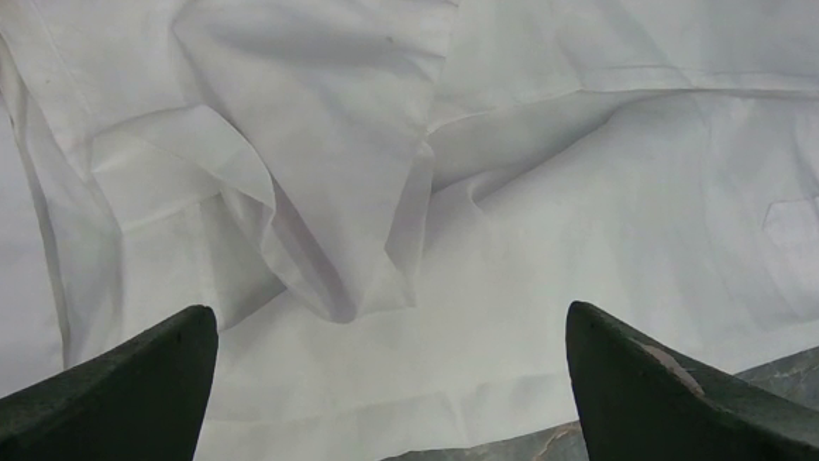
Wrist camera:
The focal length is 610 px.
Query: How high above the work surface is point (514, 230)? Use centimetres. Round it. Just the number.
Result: 4
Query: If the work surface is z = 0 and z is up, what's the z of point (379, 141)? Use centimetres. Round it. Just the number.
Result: 4
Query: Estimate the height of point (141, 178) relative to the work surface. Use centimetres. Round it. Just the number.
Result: 0
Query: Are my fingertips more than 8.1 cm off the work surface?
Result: Yes.
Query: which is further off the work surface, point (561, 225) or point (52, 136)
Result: point (561, 225)
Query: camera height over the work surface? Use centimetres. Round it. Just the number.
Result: 33
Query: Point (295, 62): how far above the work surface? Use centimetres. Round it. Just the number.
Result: 2
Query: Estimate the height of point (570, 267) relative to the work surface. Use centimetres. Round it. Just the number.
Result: 3
